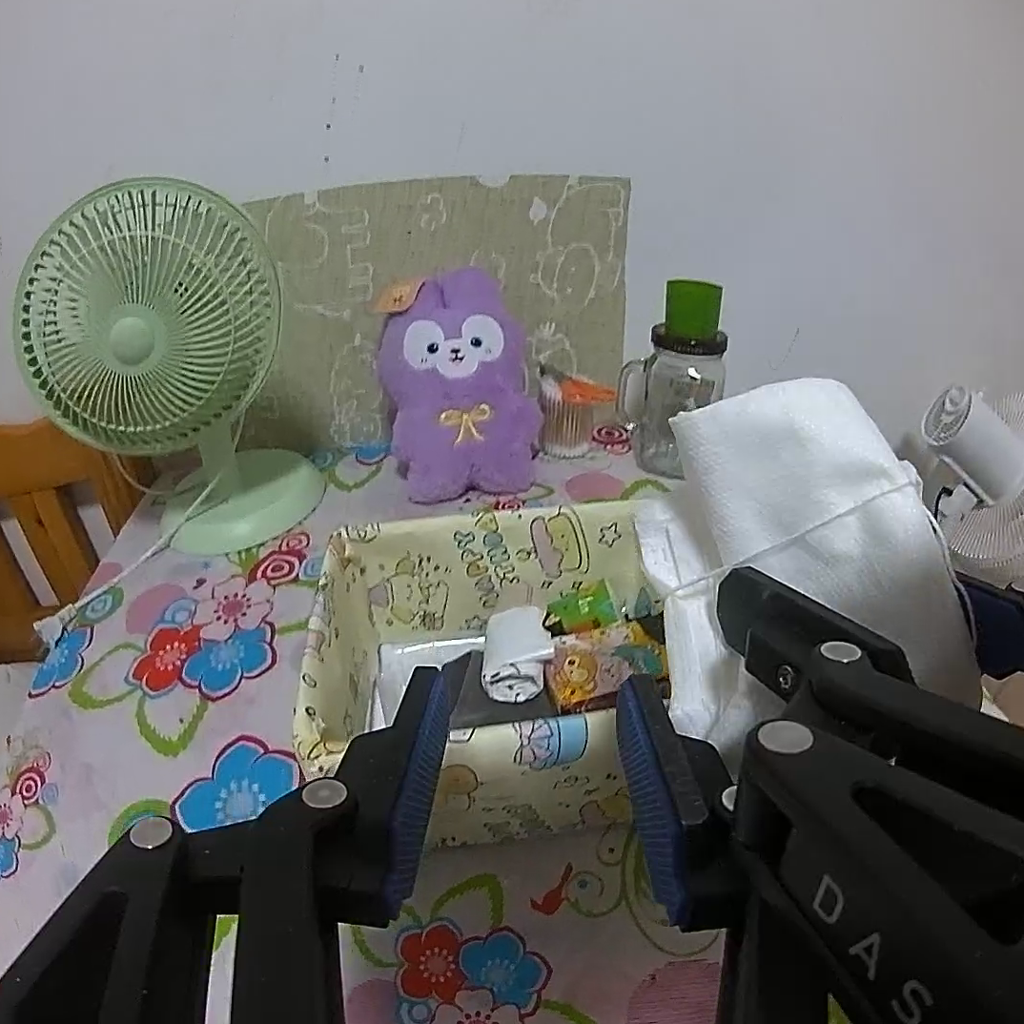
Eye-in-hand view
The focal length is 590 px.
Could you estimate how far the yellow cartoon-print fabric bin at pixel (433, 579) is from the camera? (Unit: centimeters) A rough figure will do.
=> roughly 34 cm
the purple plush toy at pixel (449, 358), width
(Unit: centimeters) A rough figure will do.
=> roughly 12 cm
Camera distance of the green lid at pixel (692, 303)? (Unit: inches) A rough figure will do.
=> roughly 19 in
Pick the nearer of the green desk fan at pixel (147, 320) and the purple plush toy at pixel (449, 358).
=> the green desk fan
